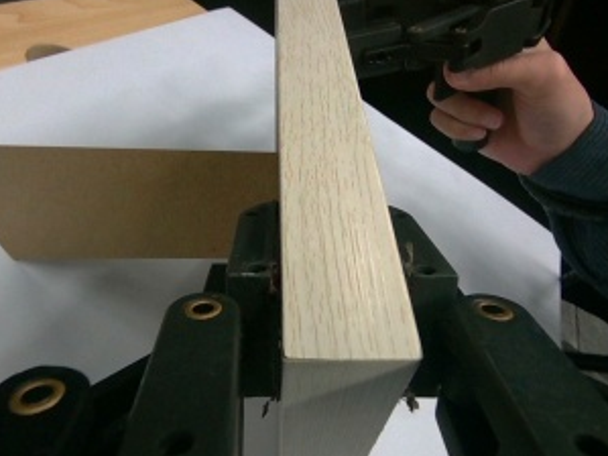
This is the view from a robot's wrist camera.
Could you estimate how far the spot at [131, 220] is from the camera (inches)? 9.0 in or so.
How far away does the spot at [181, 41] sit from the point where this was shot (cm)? About 45.3 cm.
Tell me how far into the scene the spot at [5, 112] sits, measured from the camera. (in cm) The camera is 29.1 cm from the spot at [5, 112].
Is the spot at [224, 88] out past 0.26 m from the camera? Yes
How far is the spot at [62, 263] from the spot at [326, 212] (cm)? ~21.6 cm
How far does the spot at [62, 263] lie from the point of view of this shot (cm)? 24.3 cm.
